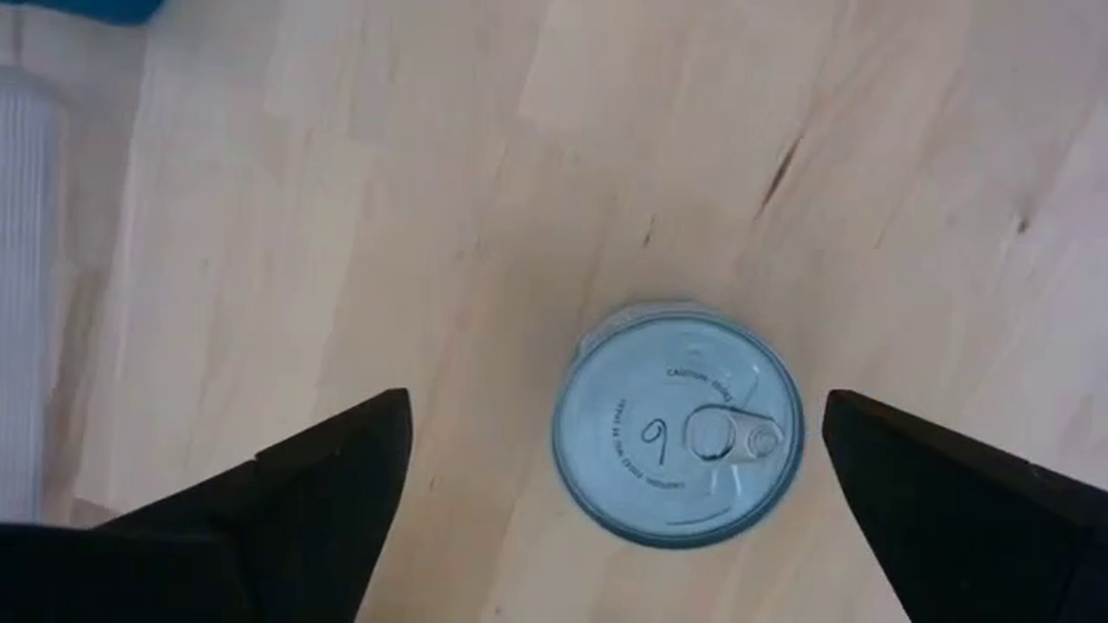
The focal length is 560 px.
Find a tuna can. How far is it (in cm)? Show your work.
Pixel: (679, 424)
Endpoints: (568, 376), (786, 485)
Size in pixels = sqrt((786 - 568)^2 + (485 - 376)^2) = 244 px
Physical size ≈ 8.1 cm
Distance from the camera = focal length * physical size / size in pixels = 560 * 8.1 / 244 = 18.6 cm
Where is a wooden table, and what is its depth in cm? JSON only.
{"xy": [347, 208], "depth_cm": 21.5}
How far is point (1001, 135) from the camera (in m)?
0.189
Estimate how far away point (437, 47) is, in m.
0.200
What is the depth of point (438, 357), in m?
0.225
